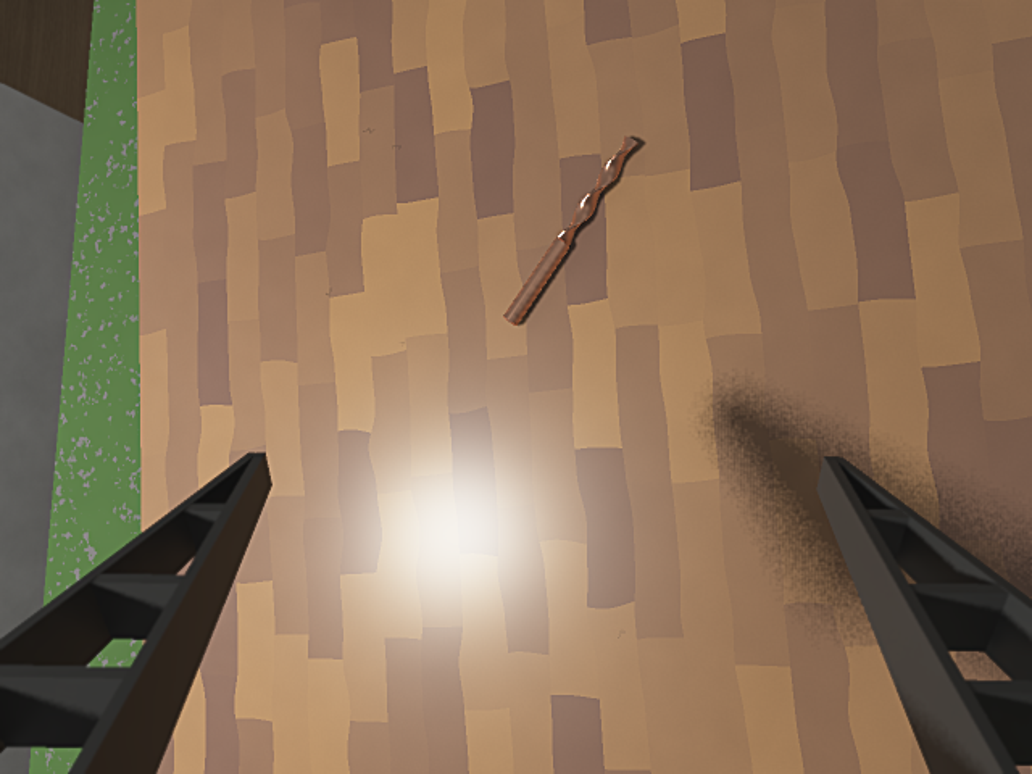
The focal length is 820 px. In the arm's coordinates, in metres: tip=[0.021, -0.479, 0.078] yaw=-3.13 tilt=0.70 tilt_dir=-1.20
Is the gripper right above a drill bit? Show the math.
Drill bit: at (566, 237)
Where the gripper would land if it went straight down: (644, 471)
Offset right in the image ≈ -0.025 m
Offset up in the image ≈ 0.080 m
Image right, in the arm's axes = (cos(yaw), sin(yaw)) = (cos(-3.13), sin(-3.13)) = (-1.000, -0.012)
Image up, in the arm's axes = (-sin(yaw), cos(yaw)) = (0.012, -1.000)
Move = offset right * image right + offset up * image up = -0.025 * (-1.000, -0.012) + 0.080 * (0.012, -1.000) = (0.026, -0.080) m
New position = tip + move = (0.021, -0.479) + (0.026, -0.080) = (0.047, -0.559) m
Length of the move = sqrt(0.026^2 + (-0.080)^2) = 0.084 m
Lined up (within 0.02 m)? 0.084 >= 0.02, so no
